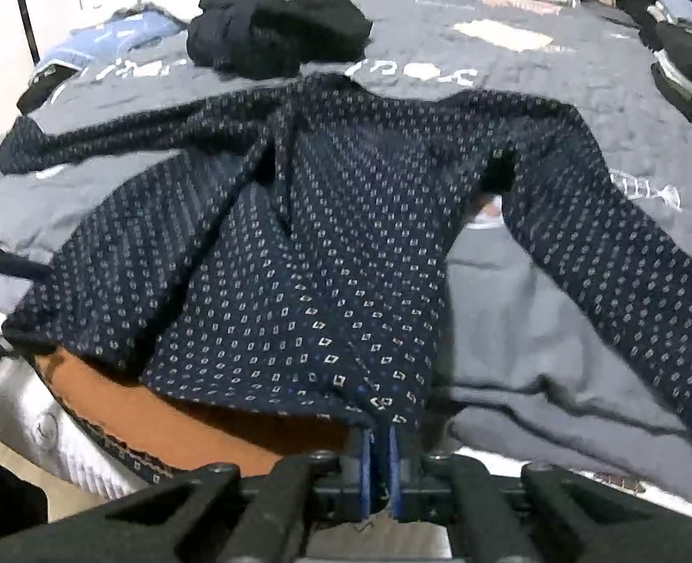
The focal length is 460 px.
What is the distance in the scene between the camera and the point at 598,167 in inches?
15.27

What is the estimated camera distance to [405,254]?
328 millimetres

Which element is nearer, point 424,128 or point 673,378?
point 673,378

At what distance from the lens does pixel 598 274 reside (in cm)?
30.2

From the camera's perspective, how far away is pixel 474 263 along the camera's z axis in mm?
338

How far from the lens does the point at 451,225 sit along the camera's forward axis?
0.36 meters

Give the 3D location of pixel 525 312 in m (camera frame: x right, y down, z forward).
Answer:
(0.123, 0.020, 0.302)

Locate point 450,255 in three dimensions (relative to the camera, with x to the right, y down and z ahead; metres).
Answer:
(0.078, -0.020, 0.346)

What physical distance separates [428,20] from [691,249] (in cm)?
84.9

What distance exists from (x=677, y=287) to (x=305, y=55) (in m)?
0.63

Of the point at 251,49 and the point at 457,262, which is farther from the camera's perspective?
the point at 251,49

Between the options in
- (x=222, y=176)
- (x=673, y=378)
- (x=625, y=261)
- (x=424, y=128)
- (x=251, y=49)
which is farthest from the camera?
(x=251, y=49)

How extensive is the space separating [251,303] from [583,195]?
11.18 inches

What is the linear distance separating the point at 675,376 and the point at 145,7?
1520 mm

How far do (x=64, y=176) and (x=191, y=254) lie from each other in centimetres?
32.7

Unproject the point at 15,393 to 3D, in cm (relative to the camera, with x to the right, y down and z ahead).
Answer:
(-26.9, 8.2, 29.7)

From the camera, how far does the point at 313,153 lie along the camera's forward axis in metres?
0.42

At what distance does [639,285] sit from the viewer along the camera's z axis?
28.6 centimetres

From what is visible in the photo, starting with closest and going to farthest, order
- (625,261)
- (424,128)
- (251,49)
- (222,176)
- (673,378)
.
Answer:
(673,378) → (625,261) → (222,176) → (424,128) → (251,49)

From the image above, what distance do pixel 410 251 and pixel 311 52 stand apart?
50.7cm

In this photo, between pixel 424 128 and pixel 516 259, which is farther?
pixel 424 128

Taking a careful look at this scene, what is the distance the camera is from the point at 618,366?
0.27 meters

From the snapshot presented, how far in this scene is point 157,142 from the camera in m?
0.51
